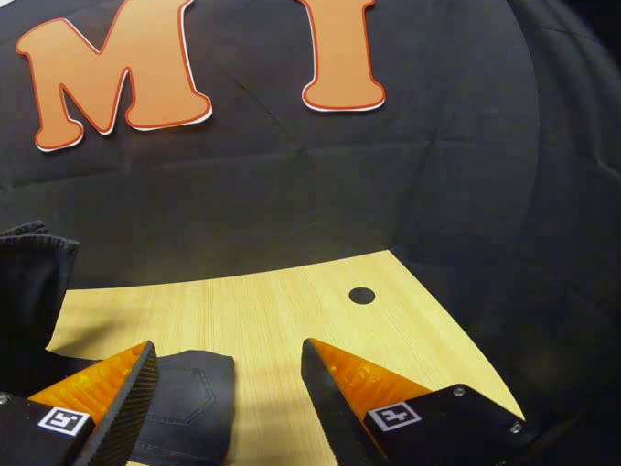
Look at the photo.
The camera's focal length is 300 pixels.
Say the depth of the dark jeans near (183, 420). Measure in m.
The camera is 0.271 m from the dark jeans near (183, 420).
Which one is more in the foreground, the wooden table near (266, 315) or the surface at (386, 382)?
The surface at (386, 382) is the nearer one.
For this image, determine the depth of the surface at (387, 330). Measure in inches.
Looks like 19.4 in.
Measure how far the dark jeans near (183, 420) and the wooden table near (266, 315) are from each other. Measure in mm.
Around 283 mm, point to point.
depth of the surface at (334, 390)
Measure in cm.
Maybe 10.8 cm.
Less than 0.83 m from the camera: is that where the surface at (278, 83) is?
Yes.
